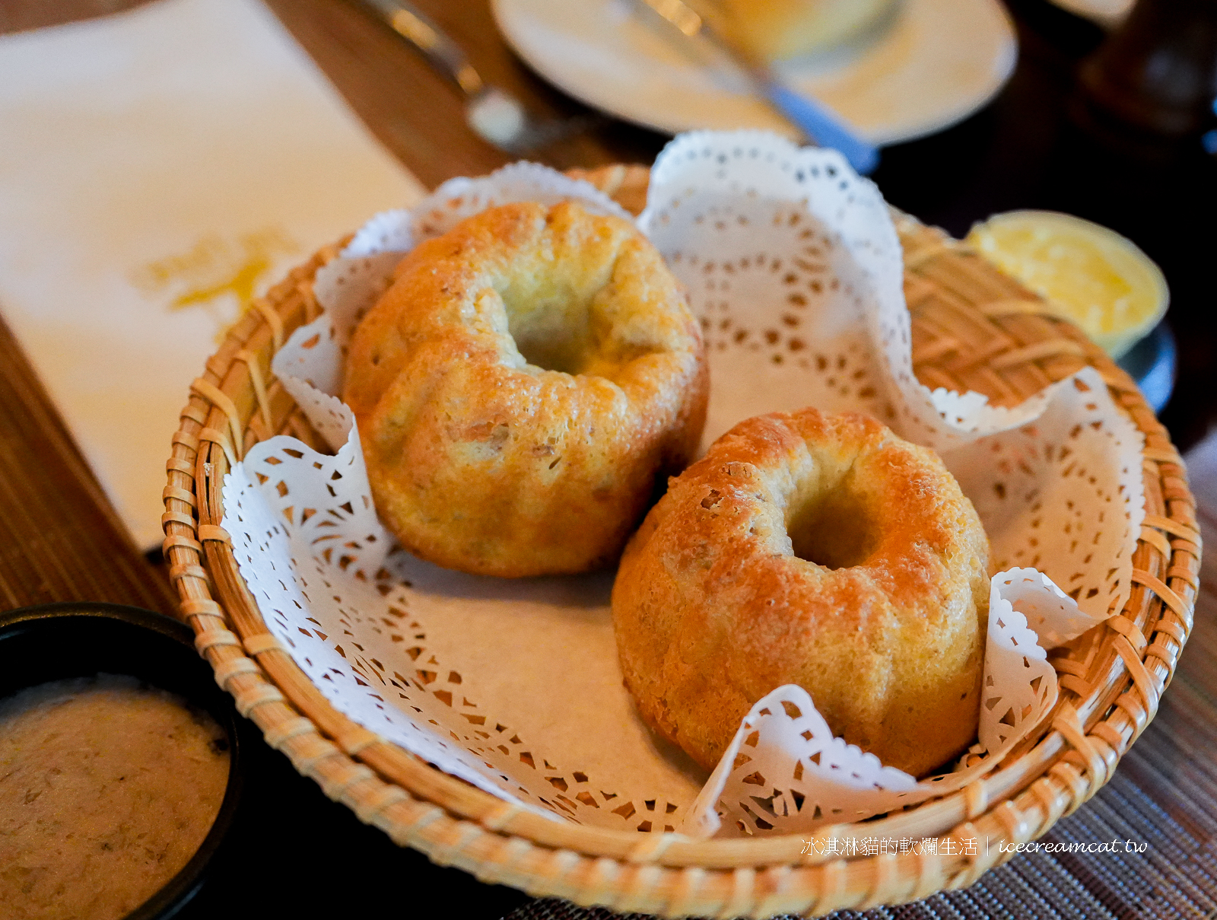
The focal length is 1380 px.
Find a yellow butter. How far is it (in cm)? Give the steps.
Location: (1080, 272)
Edge pixels: (987, 221), (1160, 318)
Size in the image = sqrt((1160 - 987)**2 + (318 - 221)**2) = 198 px
Actual size ~ 5.4 cm
Distance from the camera = focal length * actual size / size in the image = 1380 * 5.4 / 198 = 37.6 cm
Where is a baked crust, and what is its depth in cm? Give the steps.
Location: (802, 610)
Edge pixels: (616, 580), (985, 603)
Size in the image = sqrt((985 - 616)**2 + (603 - 580)**2) = 370 px
Actual size ~ 7.2 cm
Distance from the camera = focal length * actual size / size in the image = 1380 * 7.2 / 370 = 26.9 cm
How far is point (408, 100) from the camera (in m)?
0.438
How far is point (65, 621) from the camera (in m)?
0.260
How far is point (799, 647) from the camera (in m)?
0.256
